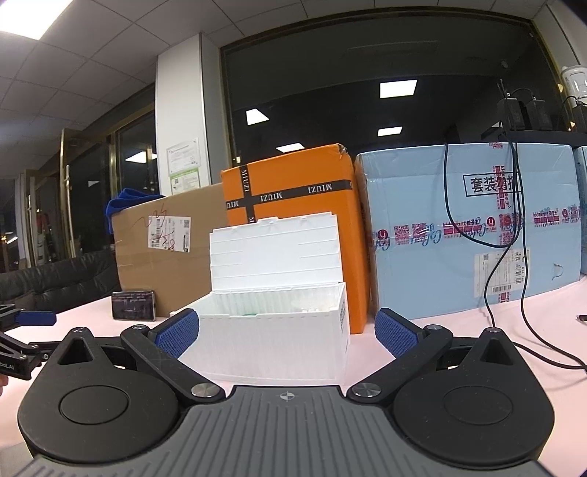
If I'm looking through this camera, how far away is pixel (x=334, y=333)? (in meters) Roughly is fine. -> I'd say 0.27 m.
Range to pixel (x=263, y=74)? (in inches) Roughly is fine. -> Close to 108 in.
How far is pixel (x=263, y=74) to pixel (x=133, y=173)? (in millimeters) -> Just about 1941 mm.
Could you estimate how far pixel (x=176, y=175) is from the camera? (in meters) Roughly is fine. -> I'd estimate 1.95 m.
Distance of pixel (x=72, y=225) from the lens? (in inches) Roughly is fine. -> Looks like 86 in.
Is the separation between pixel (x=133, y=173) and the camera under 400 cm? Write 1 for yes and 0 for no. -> 1
